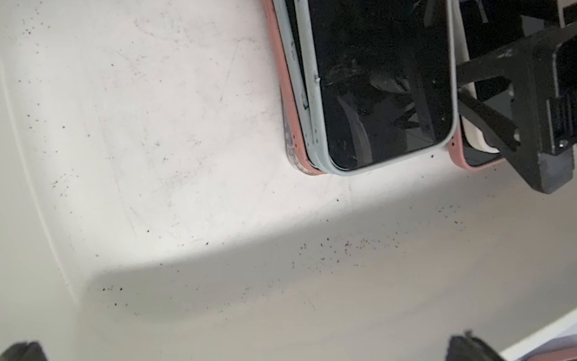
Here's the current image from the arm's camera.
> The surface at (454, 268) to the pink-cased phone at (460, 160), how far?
Roughly 6.4 centimetres.
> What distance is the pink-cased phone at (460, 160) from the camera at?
It's roughly 27.2 centimetres from the lens.
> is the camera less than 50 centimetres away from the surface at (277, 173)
yes
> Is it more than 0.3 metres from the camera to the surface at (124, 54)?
no
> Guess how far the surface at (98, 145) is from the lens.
Its depth is about 19.7 centimetres.
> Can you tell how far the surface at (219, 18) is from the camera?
Its depth is about 20.9 centimetres.
